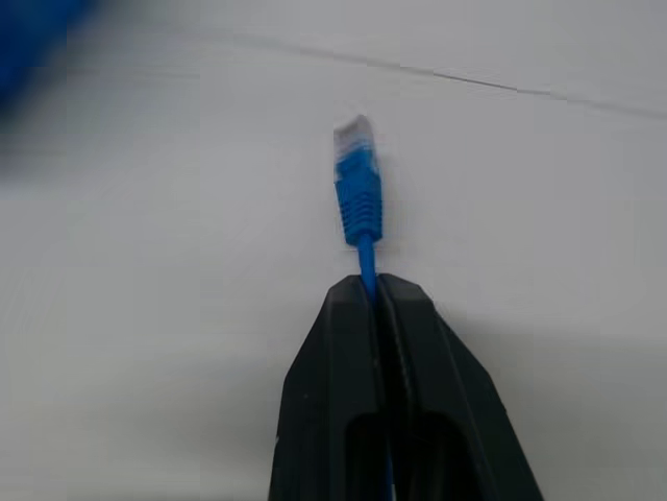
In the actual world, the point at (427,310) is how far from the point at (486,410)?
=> 1.9 centimeters
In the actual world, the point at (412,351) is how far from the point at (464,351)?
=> 1.0 centimeters
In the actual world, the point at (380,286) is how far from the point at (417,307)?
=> 1.5 centimeters
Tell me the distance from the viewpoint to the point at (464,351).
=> 6.8 centimeters
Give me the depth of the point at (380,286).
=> 8.8 centimeters
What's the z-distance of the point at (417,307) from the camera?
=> 7.3 centimeters
